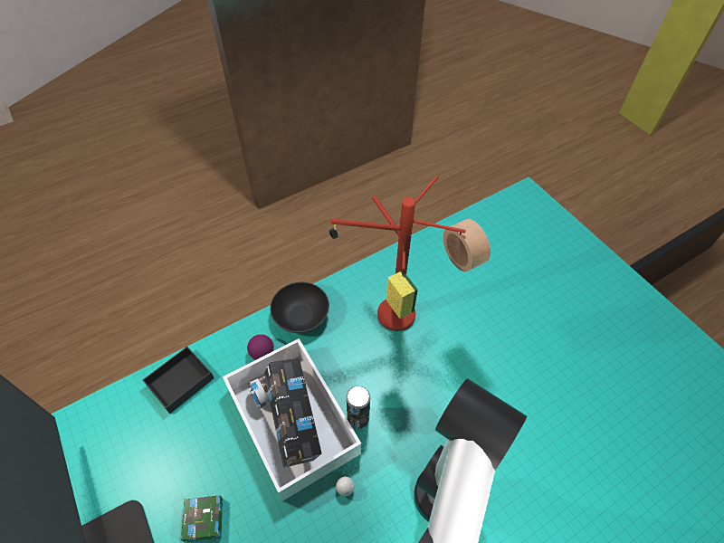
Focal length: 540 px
Query: how far away is the can at x=357, y=406 from the ball at x=345, y=486
Reply in plain English.
Result: Around 0.17 metres.
Query: Identify whichever of the tray at x=178, y=379 and the ball at x=345, y=486 lies farther from the camera. Reply in plain English.
Result: The tray is further.
Query: How far off is point x=266, y=393 from the tray at x=178, y=379? Reply in plain English.
Result: About 0.25 metres.
